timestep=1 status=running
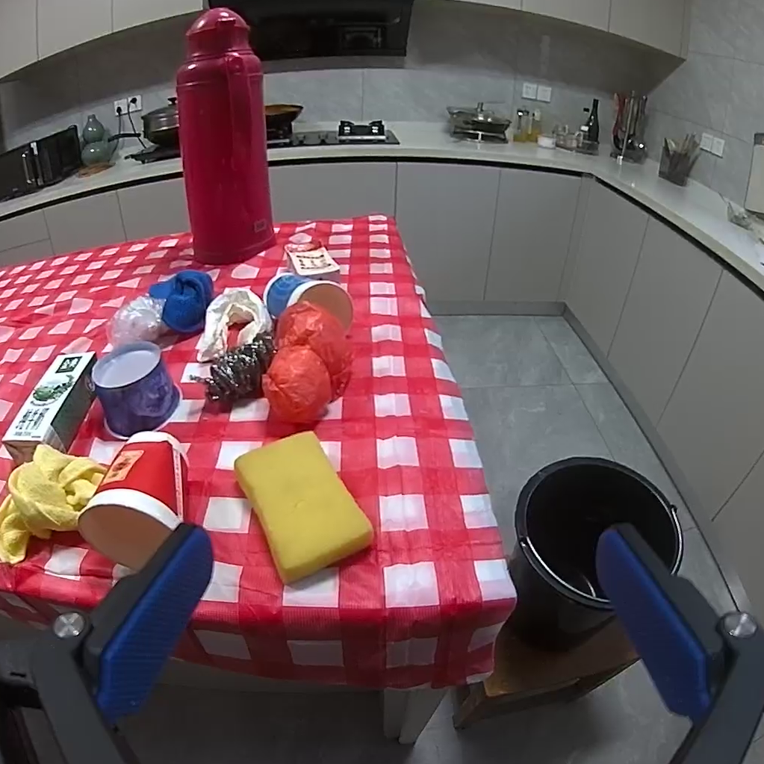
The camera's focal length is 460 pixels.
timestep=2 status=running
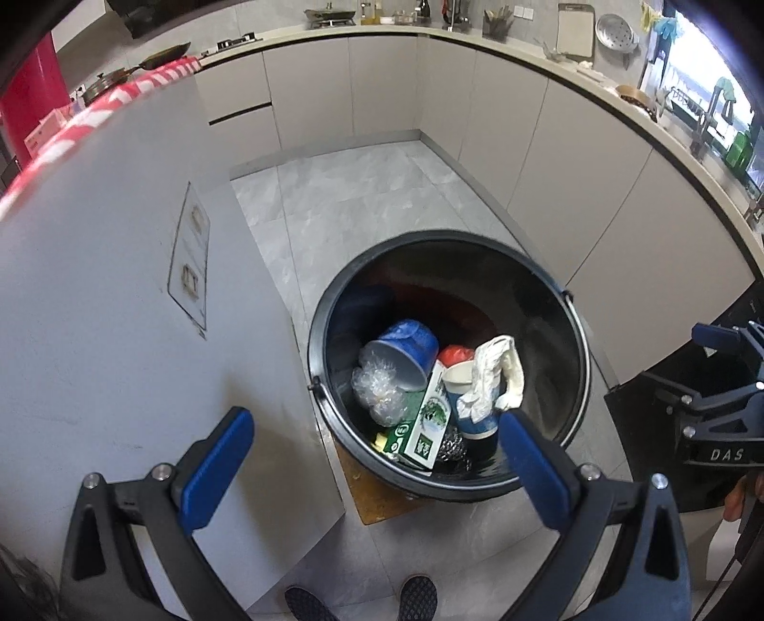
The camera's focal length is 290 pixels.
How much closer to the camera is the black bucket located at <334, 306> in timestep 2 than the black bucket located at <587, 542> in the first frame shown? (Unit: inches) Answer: 17.6 inches.
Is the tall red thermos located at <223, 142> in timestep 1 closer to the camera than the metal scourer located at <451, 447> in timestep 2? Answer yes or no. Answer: No.
